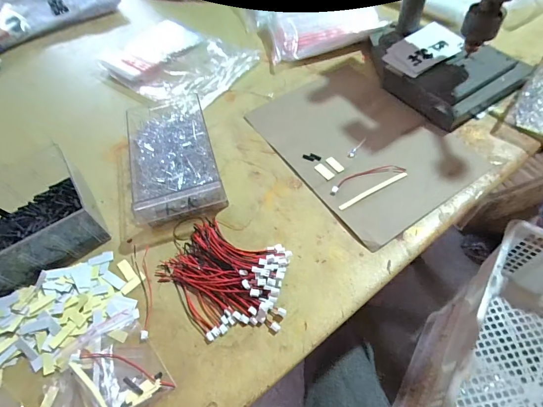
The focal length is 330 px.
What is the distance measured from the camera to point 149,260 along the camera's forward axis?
1.245 feet

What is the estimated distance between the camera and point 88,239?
38.7cm

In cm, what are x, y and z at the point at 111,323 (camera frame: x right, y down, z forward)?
(-16.6, 12.5, 34.0)

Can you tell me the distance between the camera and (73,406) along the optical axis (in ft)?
0.986

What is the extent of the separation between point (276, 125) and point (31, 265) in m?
0.350

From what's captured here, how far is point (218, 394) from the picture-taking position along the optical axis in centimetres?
30.3

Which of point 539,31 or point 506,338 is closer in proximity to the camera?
point 539,31

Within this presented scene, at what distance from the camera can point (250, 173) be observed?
438 mm

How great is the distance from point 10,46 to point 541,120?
933mm

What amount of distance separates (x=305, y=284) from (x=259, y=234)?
0.261 feet

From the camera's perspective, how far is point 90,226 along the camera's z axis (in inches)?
14.94

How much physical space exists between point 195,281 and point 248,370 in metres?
0.107

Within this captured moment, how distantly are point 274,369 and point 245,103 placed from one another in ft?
1.252

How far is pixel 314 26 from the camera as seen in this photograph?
0.564 metres

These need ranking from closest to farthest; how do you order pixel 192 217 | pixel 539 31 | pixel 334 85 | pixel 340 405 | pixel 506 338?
pixel 192 217 → pixel 340 405 → pixel 334 85 → pixel 539 31 → pixel 506 338

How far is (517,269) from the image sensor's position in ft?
2.376

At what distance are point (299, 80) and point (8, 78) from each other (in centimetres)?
54.9

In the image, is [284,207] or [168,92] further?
[168,92]

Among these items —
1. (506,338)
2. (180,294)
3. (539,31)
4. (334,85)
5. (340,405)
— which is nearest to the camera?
(180,294)

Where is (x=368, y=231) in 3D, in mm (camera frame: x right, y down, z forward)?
(111, 33, 378)

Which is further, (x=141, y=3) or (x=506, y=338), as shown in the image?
(x=141, y=3)

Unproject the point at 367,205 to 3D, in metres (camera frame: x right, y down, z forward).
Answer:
(0.117, 0.002, 0.398)

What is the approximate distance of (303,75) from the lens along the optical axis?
1.793 ft
